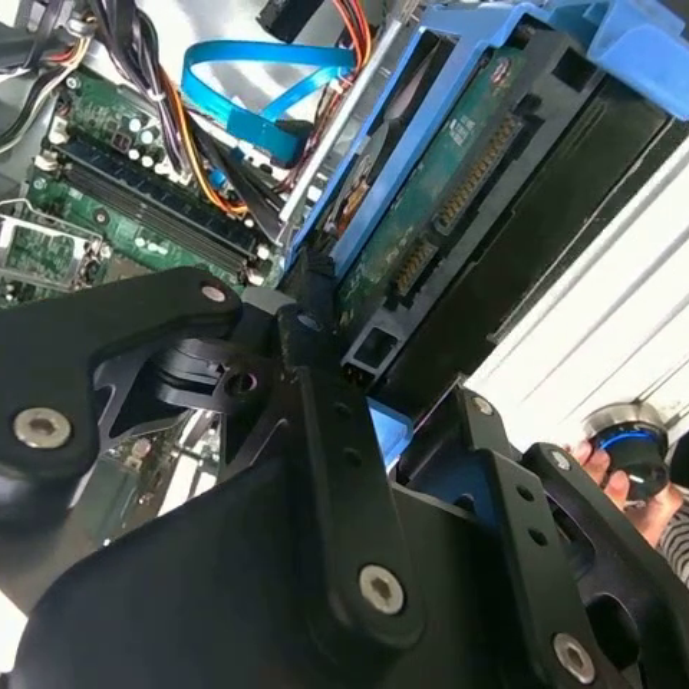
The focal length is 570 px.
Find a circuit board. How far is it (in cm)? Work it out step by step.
Pixel: (434, 194)
Endpoints: (345, 328), (525, 59)
Apparent size = √((525 - 345)² + (328 - 59)²) = 324 px
Real size ≈ 6.3 cm
Distance from the camera = focal length · real size / apparent size = 570 · 6.3 / 324 = 11.1 cm
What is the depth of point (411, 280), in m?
0.115
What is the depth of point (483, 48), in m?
0.117
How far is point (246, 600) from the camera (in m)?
0.063
